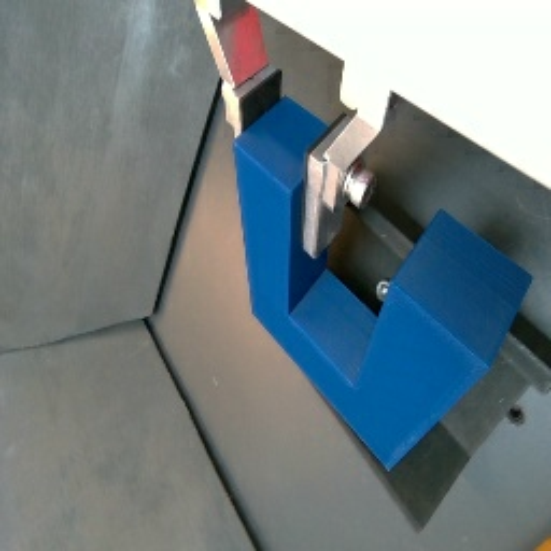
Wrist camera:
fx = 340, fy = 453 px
Q: Along the viewing direction, how far away is the spot at pixel [328, 121]?
A: About 22.6 centimeters
Q: Which is farther out, the spot at pixel [521, 248] or the spot at pixel [483, 321]?
A: The spot at pixel [521, 248]
Q: The spot at pixel [459, 190] or the spot at pixel [52, 160]: which one is farther away from the camera?
A: The spot at pixel [52, 160]
